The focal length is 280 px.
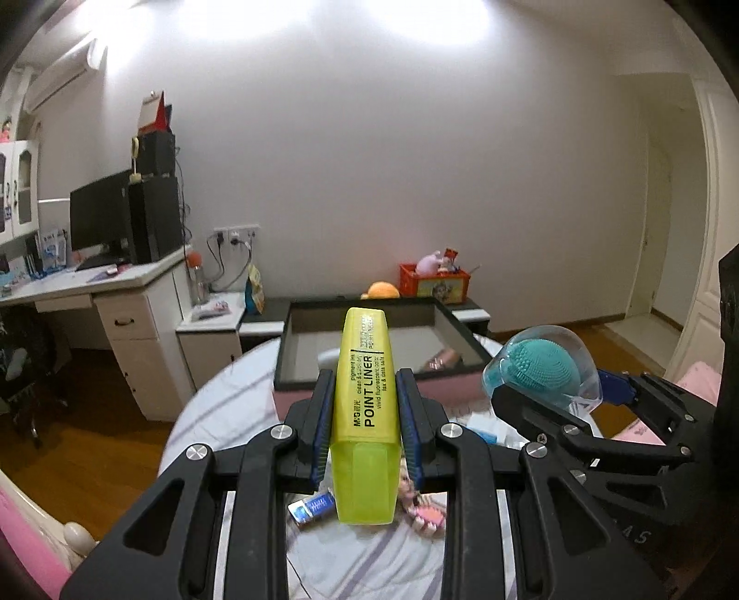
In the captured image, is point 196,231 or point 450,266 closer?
point 196,231

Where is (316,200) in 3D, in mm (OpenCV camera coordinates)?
(-226, -505, 1312)

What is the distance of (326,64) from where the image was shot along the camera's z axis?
1.035 metres

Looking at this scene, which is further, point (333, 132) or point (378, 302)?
point (333, 132)

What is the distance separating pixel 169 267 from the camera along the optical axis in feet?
3.351

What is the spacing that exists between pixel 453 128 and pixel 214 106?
1.252 meters

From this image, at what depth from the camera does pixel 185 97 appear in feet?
3.122

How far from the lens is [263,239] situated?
1.337 meters

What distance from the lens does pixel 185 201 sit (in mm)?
1178

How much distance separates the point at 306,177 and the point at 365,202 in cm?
31.6

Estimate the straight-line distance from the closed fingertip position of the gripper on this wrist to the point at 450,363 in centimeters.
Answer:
26.9

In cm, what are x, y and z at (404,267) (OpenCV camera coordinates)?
(21.7, -19.0, 147.0)

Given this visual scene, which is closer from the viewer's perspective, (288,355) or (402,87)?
(288,355)

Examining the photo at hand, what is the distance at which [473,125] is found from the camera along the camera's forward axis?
1276mm

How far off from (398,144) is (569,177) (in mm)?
1309

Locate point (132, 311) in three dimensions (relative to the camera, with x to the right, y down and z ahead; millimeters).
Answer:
(-866, 28, 816)

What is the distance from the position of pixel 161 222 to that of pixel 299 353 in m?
1.042

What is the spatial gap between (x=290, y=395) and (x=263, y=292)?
1.131m

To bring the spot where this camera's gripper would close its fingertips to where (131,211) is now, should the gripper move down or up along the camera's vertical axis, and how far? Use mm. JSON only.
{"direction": "up", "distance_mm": 418}

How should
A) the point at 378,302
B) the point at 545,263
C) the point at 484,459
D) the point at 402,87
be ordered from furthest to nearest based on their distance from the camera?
the point at 545,263 > the point at 402,87 > the point at 378,302 > the point at 484,459

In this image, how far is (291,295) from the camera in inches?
57.89

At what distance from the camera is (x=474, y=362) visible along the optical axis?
38.0cm

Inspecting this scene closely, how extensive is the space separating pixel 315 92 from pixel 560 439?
1513mm

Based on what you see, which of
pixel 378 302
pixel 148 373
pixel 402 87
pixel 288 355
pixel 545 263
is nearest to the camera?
pixel 288 355

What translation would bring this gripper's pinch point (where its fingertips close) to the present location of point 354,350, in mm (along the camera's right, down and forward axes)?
(-3, -14, -6)

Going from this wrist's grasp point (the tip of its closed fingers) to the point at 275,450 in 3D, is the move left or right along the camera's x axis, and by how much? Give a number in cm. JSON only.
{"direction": "left", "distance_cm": 2.4}

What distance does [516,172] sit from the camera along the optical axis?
4.661 ft
